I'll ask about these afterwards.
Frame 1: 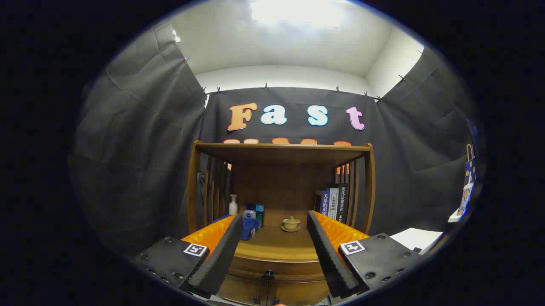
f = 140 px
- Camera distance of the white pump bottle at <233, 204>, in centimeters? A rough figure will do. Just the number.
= 65
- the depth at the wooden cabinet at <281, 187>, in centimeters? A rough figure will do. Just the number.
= 71
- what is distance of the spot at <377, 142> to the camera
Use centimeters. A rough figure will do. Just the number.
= 136
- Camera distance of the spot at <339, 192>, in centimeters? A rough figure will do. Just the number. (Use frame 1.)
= 46
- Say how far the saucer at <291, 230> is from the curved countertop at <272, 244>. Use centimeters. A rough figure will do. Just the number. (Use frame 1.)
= 16
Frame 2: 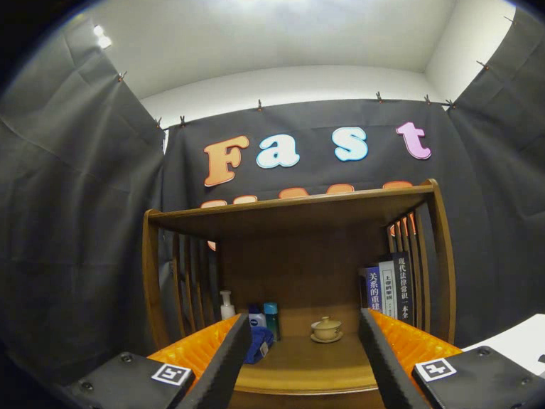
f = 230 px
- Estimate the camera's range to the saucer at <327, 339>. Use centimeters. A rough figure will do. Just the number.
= 52
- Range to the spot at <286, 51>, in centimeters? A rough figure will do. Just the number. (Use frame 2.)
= 198
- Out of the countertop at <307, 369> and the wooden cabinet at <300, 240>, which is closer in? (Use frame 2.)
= countertop
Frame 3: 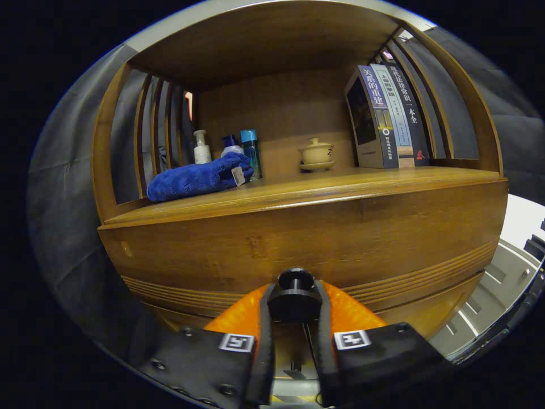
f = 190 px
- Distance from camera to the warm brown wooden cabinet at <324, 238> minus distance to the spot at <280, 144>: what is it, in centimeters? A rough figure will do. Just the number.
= -37
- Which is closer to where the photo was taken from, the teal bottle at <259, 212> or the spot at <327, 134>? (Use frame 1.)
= teal bottle at <259, 212>
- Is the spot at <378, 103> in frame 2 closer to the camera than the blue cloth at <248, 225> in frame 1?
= no
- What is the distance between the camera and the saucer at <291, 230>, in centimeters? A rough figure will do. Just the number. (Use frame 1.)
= 56
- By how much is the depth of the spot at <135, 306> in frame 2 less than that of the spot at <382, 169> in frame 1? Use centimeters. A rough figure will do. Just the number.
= 41
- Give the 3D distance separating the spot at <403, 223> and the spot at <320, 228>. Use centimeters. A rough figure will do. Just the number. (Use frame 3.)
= 6
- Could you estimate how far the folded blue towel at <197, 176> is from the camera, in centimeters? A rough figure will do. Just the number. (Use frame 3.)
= 27
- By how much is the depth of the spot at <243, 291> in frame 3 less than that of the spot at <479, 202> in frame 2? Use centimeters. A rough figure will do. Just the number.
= 99
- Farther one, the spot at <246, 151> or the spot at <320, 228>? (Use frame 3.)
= spot at <246, 151>
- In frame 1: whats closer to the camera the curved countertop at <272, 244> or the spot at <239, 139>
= curved countertop at <272, 244>
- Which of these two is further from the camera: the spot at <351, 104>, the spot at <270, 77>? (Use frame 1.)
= spot at <270, 77>
